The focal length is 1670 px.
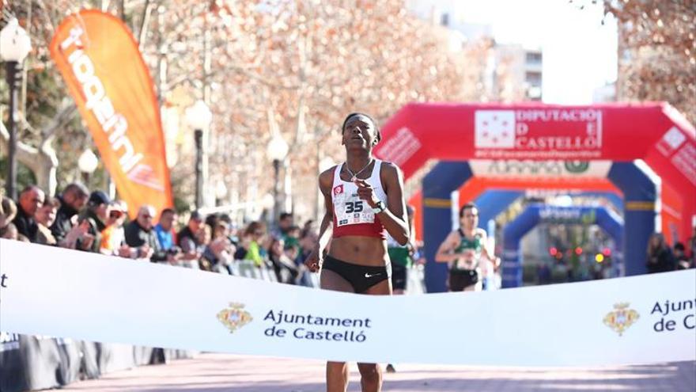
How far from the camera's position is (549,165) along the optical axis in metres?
33.3

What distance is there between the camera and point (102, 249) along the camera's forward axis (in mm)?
15062

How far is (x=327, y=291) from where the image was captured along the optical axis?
30.5ft

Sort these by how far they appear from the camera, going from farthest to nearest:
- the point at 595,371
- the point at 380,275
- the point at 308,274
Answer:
the point at 308,274, the point at 595,371, the point at 380,275

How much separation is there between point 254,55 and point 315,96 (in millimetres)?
10443

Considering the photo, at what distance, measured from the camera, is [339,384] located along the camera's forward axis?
923 centimetres

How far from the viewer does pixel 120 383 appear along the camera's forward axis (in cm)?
1424

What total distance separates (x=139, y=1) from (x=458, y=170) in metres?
6.75

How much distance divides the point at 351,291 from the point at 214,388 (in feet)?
16.0

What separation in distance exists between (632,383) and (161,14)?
1938cm

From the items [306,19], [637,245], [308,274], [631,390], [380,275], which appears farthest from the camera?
[306,19]

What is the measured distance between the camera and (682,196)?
26.9m

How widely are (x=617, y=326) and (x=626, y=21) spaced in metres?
13.0

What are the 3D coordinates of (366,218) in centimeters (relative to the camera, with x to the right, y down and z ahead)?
(11, 13, 945)

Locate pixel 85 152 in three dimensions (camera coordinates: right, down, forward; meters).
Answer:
(-5.44, -0.90, 34.62)

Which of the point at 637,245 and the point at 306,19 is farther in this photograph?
the point at 306,19

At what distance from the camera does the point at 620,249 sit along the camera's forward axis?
4875cm

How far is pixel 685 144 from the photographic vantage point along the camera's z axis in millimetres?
26375

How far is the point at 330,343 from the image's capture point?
9227 millimetres

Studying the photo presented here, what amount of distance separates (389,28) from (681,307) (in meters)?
40.8

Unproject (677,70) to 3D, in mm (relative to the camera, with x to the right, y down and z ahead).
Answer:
(5867, -2226, 29719)

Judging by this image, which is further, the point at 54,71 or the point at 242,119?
the point at 242,119

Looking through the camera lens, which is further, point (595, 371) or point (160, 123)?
point (160, 123)
